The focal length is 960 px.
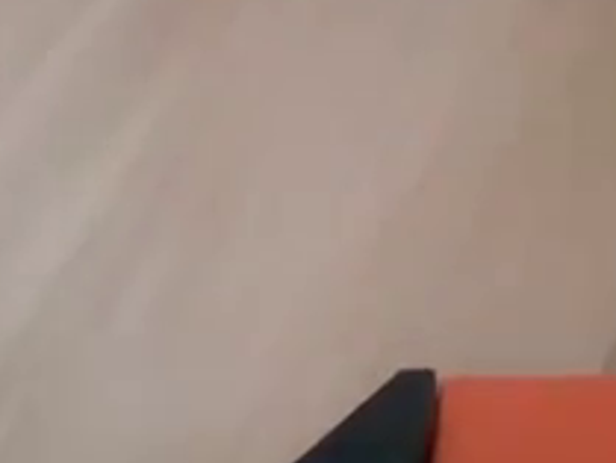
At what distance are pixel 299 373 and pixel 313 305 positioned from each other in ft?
0.040

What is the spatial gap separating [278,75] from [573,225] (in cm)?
6.2

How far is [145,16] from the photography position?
0.188 meters

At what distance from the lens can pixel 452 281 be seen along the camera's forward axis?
0.172m

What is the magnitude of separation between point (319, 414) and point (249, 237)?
3.4cm

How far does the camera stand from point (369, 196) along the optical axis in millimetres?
177

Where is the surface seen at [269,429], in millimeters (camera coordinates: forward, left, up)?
(170, 6, -35)

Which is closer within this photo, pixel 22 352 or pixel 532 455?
pixel 532 455

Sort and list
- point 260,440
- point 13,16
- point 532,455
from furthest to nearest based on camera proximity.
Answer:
point 13,16, point 260,440, point 532,455

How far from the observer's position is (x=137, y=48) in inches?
7.35

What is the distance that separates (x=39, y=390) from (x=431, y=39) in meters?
0.095

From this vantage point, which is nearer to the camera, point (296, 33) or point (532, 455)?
point (532, 455)

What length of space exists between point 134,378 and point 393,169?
2.33 inches

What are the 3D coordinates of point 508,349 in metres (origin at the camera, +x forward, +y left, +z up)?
(0.168, -0.036, -0.021)

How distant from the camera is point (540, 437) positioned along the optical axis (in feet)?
0.287

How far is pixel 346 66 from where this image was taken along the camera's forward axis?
0.182 meters

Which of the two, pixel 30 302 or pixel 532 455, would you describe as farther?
pixel 30 302

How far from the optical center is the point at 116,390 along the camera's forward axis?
17.4cm

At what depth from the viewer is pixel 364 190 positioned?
17.7 centimetres

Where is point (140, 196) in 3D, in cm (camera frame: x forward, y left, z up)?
(18.1, 2.9, 0.6)

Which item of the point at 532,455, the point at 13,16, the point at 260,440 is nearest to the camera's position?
the point at 532,455

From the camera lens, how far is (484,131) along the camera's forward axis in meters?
0.177
